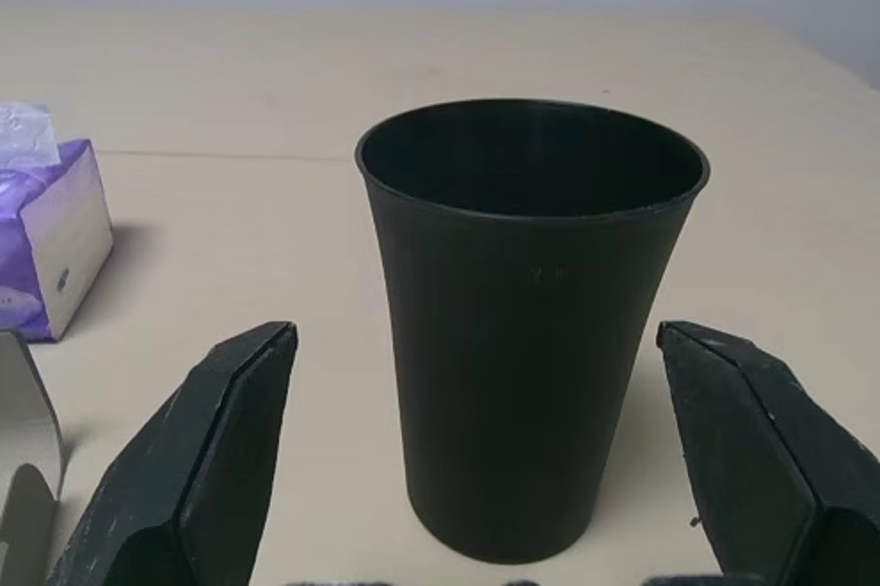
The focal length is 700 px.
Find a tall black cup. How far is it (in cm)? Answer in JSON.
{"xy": [534, 261], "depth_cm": 14.1}
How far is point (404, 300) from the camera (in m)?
0.169
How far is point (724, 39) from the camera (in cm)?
84.8
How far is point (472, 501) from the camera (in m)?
0.192
